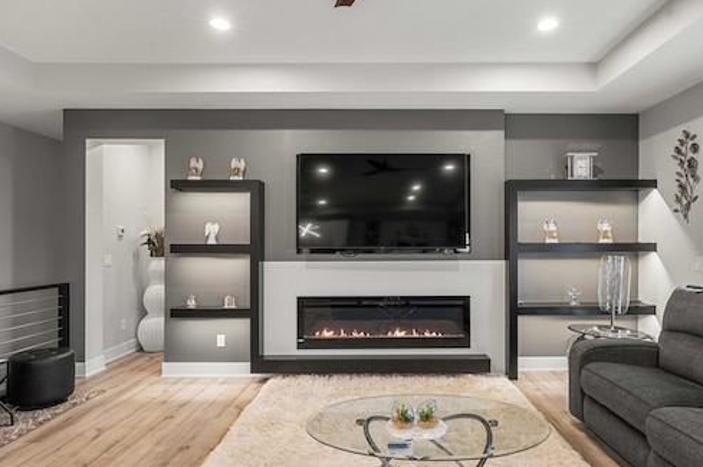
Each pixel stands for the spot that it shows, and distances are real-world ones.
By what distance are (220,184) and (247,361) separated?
5.48 feet

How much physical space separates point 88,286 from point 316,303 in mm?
2167

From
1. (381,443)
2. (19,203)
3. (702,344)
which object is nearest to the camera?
(381,443)

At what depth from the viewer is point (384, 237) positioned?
4309 millimetres

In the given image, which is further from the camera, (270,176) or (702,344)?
(270,176)

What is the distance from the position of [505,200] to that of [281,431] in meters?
2.78

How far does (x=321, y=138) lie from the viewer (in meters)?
4.49

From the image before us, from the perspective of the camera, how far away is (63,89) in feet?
13.5

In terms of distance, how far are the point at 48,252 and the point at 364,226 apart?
12.1ft

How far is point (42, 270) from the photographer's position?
17.6ft

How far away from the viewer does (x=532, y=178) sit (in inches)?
176

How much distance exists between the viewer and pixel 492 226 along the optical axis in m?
4.37

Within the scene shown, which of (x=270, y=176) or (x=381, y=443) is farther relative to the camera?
(x=270, y=176)

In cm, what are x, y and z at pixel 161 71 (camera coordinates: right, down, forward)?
(-157, -135, 408)

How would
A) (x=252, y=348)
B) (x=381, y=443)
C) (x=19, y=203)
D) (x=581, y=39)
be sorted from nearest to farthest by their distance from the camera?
(x=381, y=443)
(x=581, y=39)
(x=252, y=348)
(x=19, y=203)

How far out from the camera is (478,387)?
387 cm

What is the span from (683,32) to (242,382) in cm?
422

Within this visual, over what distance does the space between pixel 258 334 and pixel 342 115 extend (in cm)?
217

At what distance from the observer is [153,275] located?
17.9ft

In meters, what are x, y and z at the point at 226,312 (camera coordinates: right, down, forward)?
(-1.12, 0.72, 4.35)

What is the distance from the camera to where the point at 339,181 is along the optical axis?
4.35 meters

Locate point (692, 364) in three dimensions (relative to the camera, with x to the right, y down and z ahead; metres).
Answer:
(1.95, 0.75, 2.52)

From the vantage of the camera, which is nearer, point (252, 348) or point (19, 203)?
point (252, 348)
